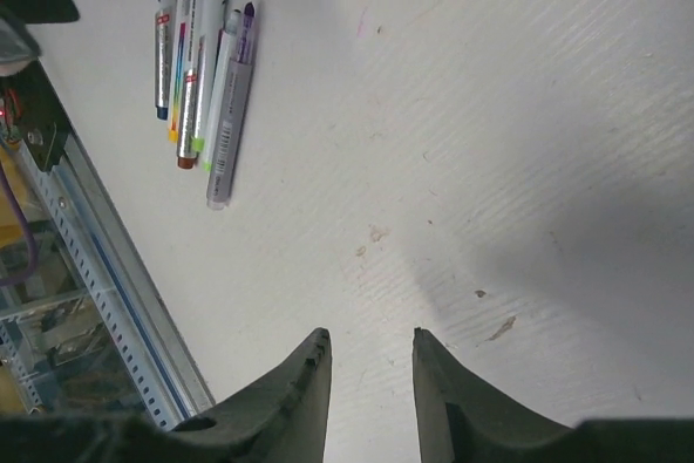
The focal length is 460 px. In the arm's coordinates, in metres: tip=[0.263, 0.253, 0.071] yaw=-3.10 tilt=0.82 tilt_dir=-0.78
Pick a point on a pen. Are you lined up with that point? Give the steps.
Pen: at (240, 69)
Going straight down, the gripper lands at: (448, 294)
Gap right in the picture ≈ -0.112 m
Gap up in the picture ≈ 0.093 m
Picture right, in the arm's axes = (cos(yaw), sin(yaw)) = (cos(-3.10), sin(-3.10)) = (-0.999, -0.042)
Picture up, in the arm's axes = (-sin(yaw), cos(yaw)) = (0.042, -0.999)
Move = gap right × picture right + gap up × picture up = -0.112 × (-0.999, -0.042) + 0.093 × (0.042, -0.999) = (0.116, -0.088) m
Goal = tip + move = (0.263, 0.253) + (0.116, -0.088) = (0.379, 0.165) m
Distance to move = √(0.116² + (-0.088)²) = 0.146 m
Lined up (within 0.02 m)? 0.146 ≥ 0.02, so no
